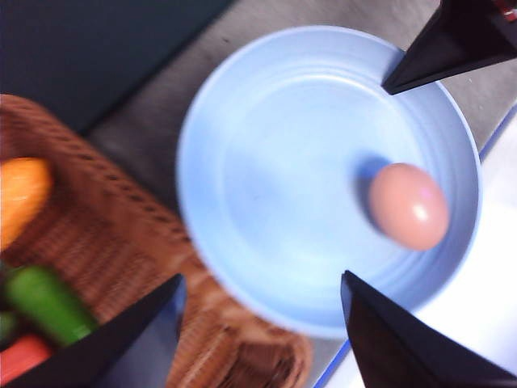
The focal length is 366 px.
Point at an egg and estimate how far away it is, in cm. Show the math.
Pixel: (408, 206)
Opposite edges: (375, 173), (442, 239)
Size in the image = √((442 − 375)² + (239 − 173)²) = 94 px
Physical size ≈ 6.0 cm
Depth = focal length × physical size ÷ size in the image = 366 × 6.0 ÷ 94 = 23.4 cm
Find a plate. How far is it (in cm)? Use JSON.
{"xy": [283, 161], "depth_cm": 26.9}
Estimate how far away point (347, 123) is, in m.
0.28
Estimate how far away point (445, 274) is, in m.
0.23
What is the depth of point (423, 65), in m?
0.24
